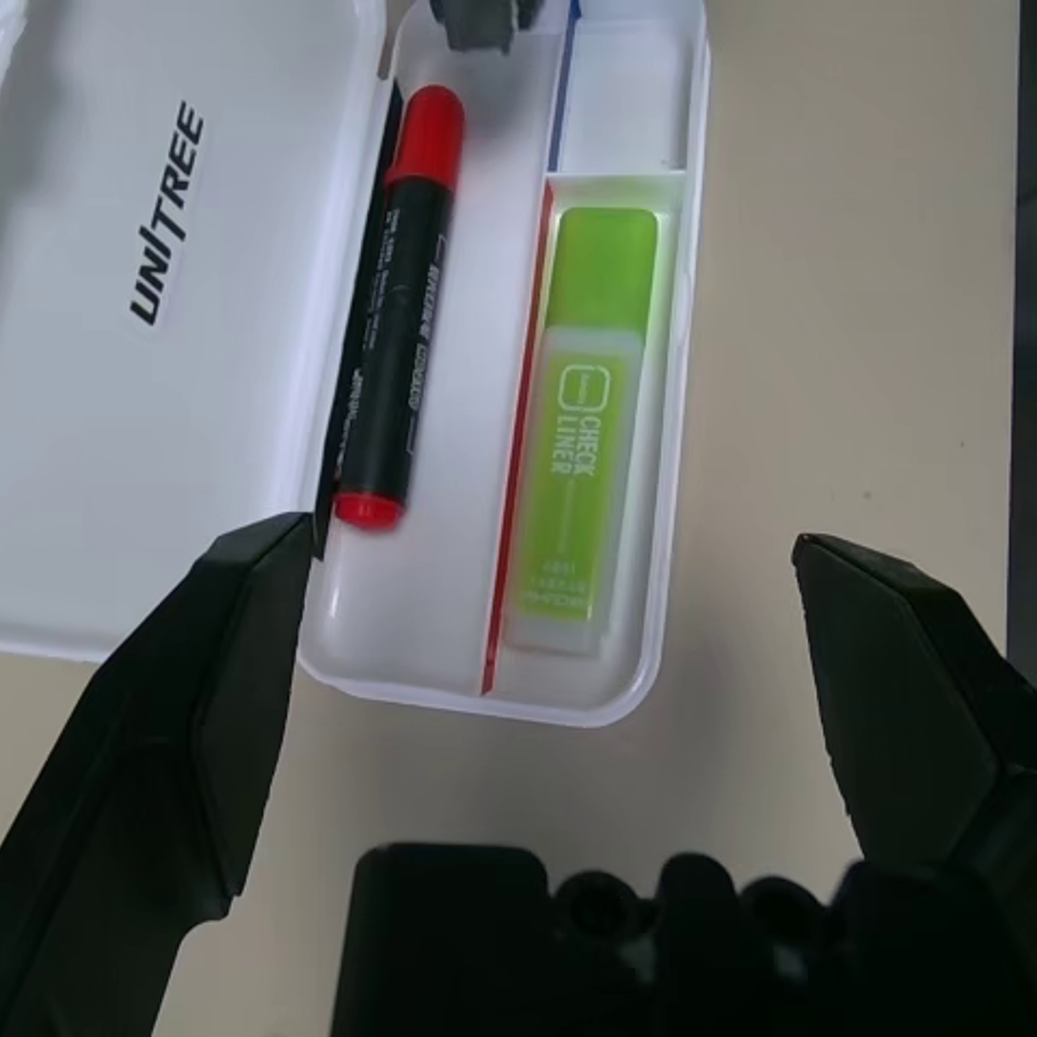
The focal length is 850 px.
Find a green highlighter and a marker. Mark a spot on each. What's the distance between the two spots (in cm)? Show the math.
Green highlighter: at (580, 422), depth ≈ 20.4 cm
Marker: at (422, 178), depth ≈ 22.6 cm
Difference across the image ≈ 7.9 cm
Depth difference = 22.6 − 20.4 = 2.2 cm
Straight-line distance = √(difference across the image² + depth difference²) = √(7.9² + 2.2²) = 8.2 cm
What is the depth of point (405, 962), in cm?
6.0
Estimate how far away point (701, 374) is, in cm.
21.1
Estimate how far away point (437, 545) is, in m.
0.210
